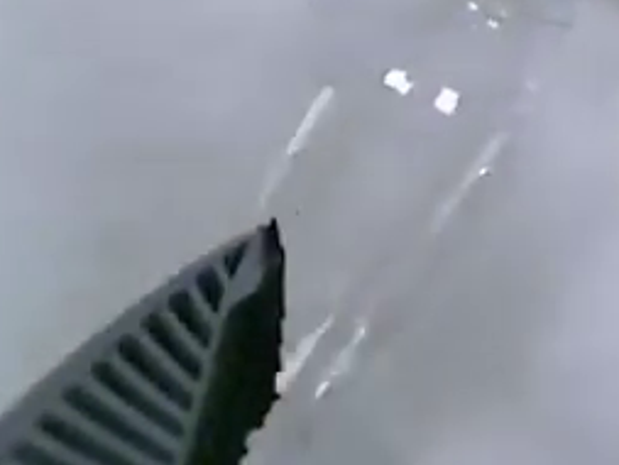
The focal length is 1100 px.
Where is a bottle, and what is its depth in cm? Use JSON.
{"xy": [436, 47], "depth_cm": 18.4}
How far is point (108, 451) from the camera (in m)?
0.093
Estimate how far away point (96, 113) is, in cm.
20.8
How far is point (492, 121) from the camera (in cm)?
18.6
